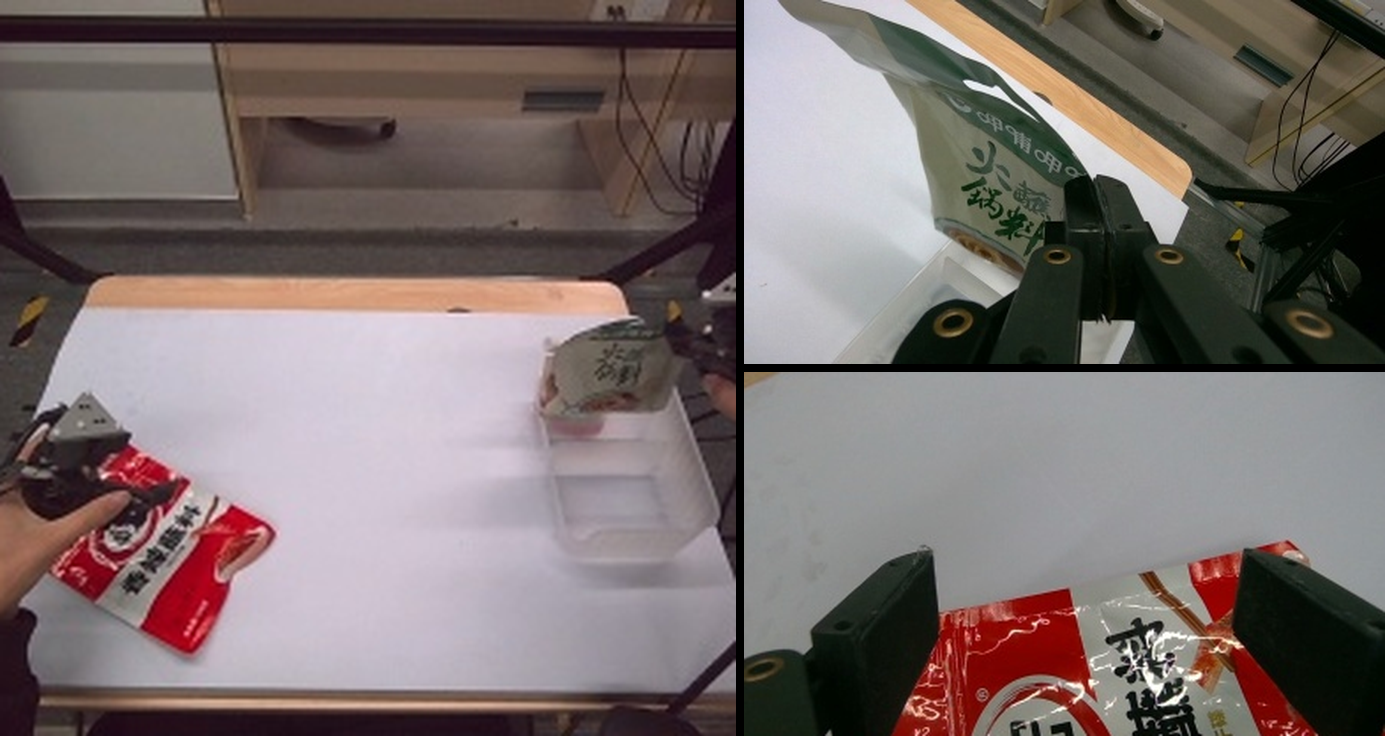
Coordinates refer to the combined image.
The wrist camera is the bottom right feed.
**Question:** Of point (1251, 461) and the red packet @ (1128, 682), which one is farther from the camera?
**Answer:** Point (1251, 461)

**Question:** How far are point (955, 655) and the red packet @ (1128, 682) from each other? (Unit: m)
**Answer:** 0.077 m

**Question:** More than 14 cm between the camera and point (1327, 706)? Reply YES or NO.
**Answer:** NO

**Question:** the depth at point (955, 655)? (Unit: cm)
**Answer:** 17.0 cm

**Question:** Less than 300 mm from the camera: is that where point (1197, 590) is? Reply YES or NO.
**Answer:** YES

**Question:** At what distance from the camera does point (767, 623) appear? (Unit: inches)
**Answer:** 7.4 in

